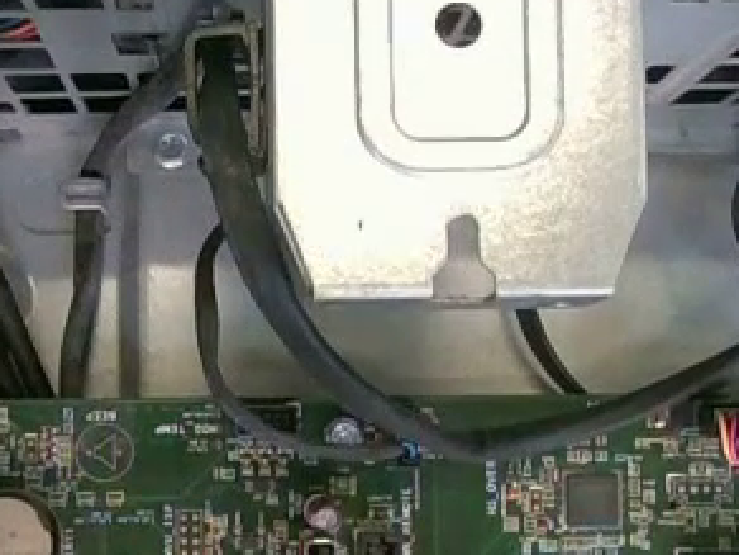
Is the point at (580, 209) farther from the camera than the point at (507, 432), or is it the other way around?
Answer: The point at (507, 432).
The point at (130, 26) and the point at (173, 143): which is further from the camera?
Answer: The point at (173, 143).
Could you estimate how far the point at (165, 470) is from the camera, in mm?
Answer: 204 millimeters.
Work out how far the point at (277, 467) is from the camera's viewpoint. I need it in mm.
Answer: 207 millimeters.
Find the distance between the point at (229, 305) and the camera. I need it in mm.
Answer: 224 millimeters.
